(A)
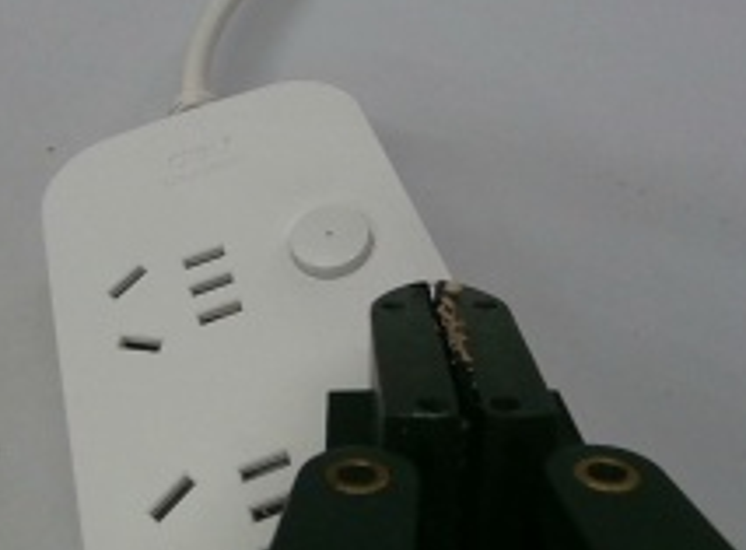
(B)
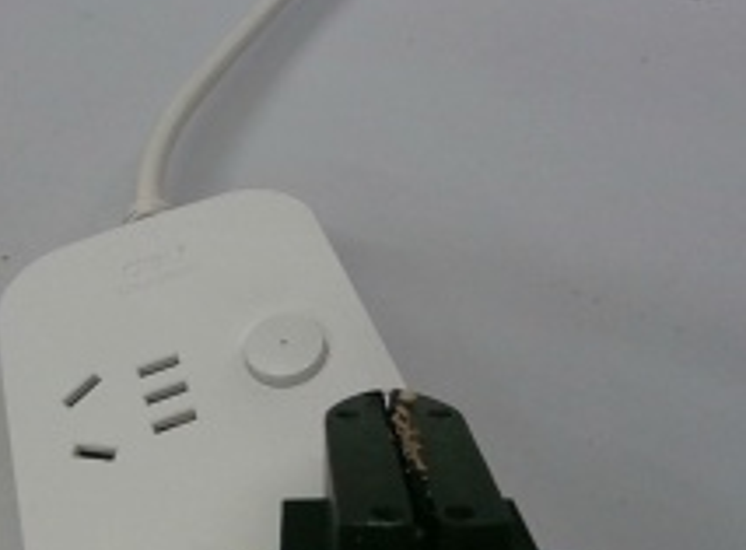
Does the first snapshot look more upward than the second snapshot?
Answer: no
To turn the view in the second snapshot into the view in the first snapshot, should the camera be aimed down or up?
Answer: down
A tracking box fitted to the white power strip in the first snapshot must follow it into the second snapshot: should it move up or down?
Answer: down
